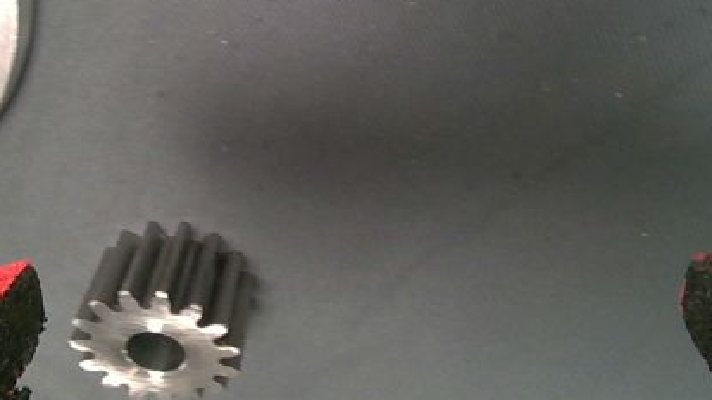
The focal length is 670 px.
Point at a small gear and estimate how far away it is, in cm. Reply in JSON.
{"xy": [161, 319], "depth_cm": 15.5}
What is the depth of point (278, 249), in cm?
17.4
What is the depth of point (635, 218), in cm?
16.1
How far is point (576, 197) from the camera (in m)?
0.159
